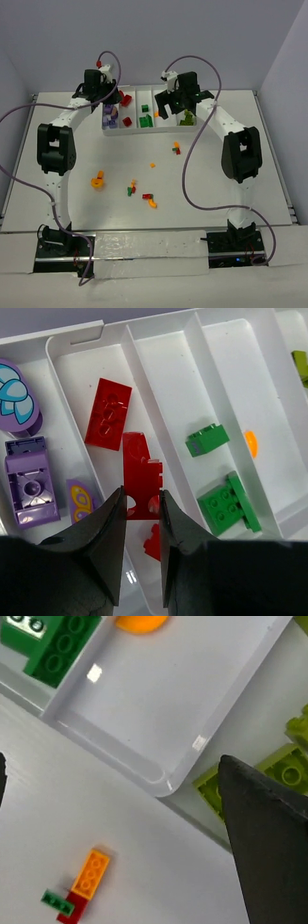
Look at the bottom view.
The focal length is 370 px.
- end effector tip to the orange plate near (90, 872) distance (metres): 0.16
